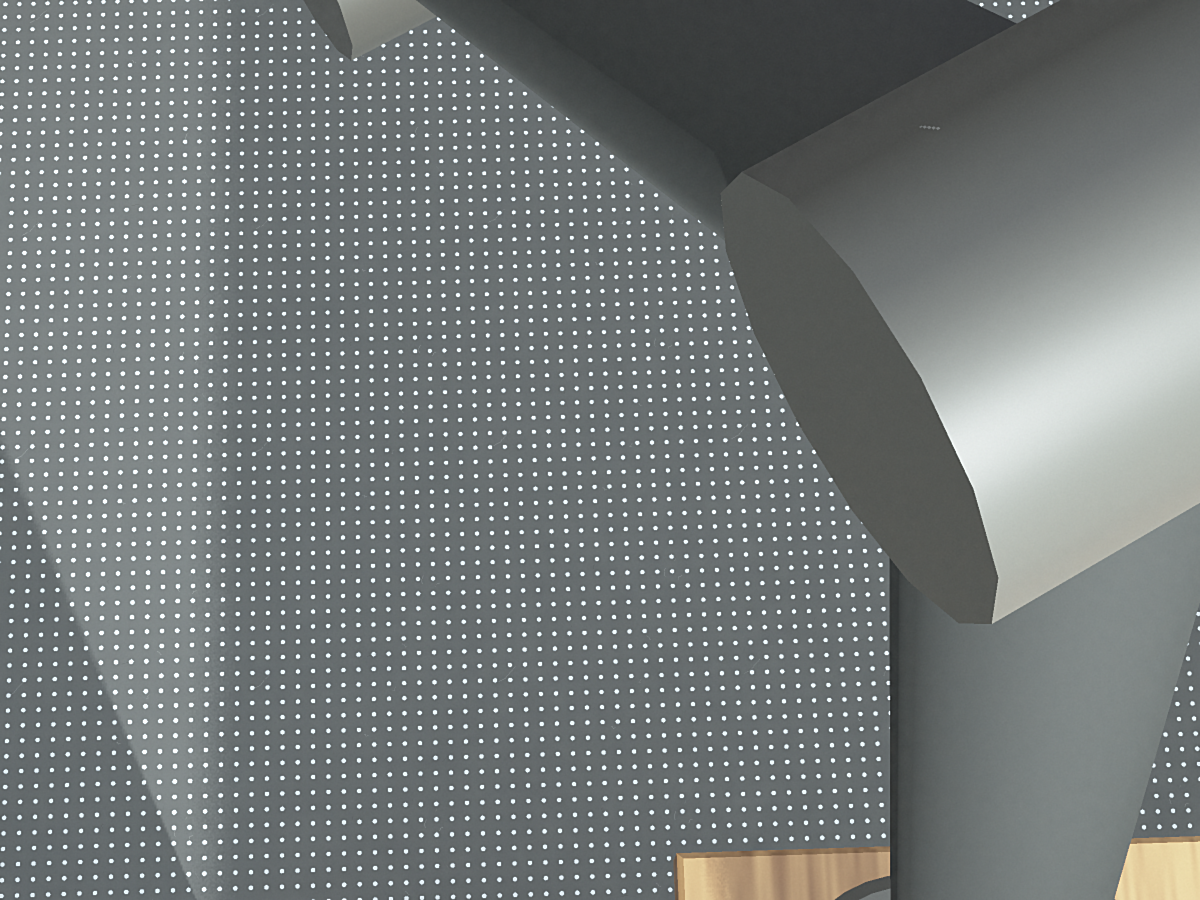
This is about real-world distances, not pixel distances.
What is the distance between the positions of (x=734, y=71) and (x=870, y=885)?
429mm

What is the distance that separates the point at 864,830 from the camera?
1601mm

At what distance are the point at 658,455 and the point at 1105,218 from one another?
1.43 m

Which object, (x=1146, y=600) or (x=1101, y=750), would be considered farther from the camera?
(x=1101, y=750)

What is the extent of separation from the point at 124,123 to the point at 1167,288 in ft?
5.14

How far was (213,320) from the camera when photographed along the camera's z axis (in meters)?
1.70

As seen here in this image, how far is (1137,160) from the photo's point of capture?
0.817 ft

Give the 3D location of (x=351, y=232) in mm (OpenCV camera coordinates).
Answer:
(-185, -162, 1716)

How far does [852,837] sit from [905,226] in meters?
1.39

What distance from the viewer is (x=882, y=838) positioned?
159.9cm

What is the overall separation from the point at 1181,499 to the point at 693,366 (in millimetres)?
1427

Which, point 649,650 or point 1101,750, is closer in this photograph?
point 1101,750

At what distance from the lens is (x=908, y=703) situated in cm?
37.3

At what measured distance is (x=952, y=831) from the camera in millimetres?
403

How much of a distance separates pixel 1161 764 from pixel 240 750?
644mm

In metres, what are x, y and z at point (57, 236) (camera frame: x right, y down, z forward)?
(-0.403, -0.158, 1.713)

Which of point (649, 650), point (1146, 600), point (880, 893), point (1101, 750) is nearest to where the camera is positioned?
point (1146, 600)

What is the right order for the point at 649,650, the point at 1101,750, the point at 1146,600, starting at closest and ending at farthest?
the point at 1146,600, the point at 1101,750, the point at 649,650

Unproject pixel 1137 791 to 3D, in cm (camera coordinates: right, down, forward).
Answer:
(9.3, 5.9, 40.0)

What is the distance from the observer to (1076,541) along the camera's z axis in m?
0.26

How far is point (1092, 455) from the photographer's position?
0.820ft

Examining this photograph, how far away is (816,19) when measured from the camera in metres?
0.31
